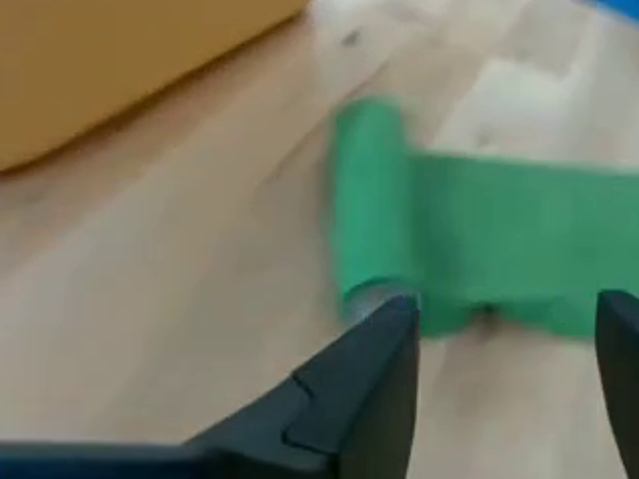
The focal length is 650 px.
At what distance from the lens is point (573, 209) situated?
0.902ft

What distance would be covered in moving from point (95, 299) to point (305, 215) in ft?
0.261

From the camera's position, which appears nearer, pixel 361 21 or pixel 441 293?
pixel 441 293

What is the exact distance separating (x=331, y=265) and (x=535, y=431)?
0.093m

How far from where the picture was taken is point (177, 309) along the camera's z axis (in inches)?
8.86

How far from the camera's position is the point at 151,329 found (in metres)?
0.219

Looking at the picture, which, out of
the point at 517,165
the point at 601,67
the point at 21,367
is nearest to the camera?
the point at 21,367

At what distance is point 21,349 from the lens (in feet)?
0.693

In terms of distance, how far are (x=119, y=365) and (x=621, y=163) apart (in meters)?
0.242

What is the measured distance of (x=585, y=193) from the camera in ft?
0.931

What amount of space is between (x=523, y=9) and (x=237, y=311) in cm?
31.4

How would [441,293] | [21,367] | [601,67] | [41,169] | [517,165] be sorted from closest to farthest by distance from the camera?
[21,367], [441,293], [41,169], [517,165], [601,67]

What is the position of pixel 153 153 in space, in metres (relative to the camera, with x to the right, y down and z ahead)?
(-0.066, -0.035, 0.279)

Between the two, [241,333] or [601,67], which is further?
[601,67]

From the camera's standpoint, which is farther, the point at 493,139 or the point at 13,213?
the point at 493,139

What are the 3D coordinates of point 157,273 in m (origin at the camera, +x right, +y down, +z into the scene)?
(-0.053, 0.011, 0.235)

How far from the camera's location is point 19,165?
0.266m

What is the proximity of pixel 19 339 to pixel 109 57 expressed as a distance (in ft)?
0.354

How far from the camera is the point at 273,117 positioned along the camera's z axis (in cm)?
30.4

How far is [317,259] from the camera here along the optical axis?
244 millimetres

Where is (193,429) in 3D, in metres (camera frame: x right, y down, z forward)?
(-0.034, 0.054, 0.196)

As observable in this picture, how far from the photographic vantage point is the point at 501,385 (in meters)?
0.210

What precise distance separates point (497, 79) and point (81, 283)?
23.7 cm
